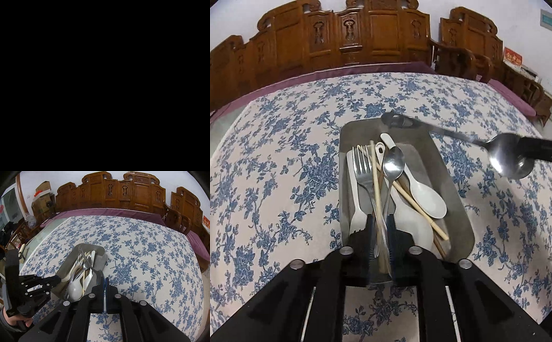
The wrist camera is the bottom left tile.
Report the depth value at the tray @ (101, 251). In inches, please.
approx. 11.4 in
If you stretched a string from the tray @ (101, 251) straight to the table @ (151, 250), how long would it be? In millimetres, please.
approx. 221 mm
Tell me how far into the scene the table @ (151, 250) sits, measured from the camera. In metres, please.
approx. 0.315 m
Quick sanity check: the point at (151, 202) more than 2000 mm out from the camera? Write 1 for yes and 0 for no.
0
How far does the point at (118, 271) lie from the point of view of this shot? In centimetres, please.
approx. 27.3 cm
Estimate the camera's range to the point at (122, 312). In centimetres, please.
approx. 5.6 cm
